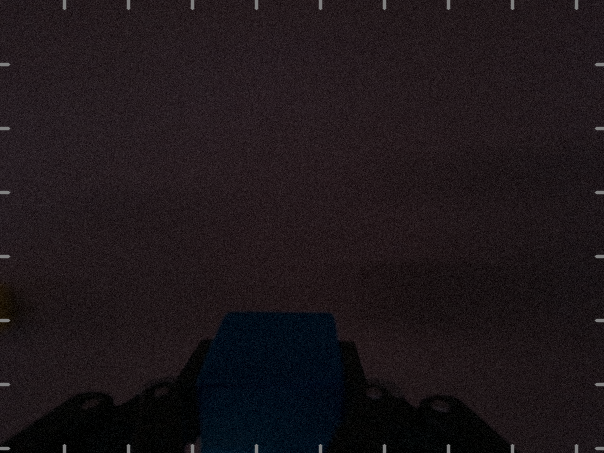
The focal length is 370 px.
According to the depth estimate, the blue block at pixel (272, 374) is 12.8 cm from the camera.
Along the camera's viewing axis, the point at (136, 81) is 28.8 cm out.
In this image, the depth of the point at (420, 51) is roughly 24.1 cm.
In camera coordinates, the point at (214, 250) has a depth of 31.5 cm.
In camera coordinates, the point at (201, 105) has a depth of 28.2 cm.
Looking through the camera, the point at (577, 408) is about 28.6 cm away.
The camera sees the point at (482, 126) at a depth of 24.6 cm.
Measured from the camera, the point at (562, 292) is 26.4 cm away.
